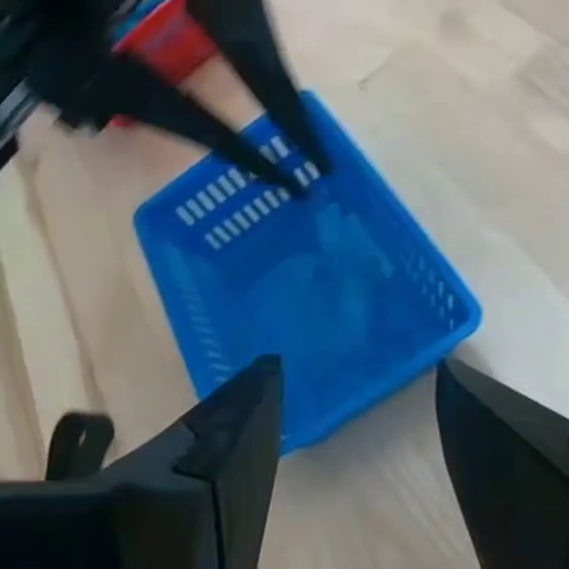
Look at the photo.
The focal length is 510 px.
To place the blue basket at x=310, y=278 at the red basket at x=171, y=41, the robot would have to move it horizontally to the left in the image.
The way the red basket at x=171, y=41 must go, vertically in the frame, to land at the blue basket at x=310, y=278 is down.
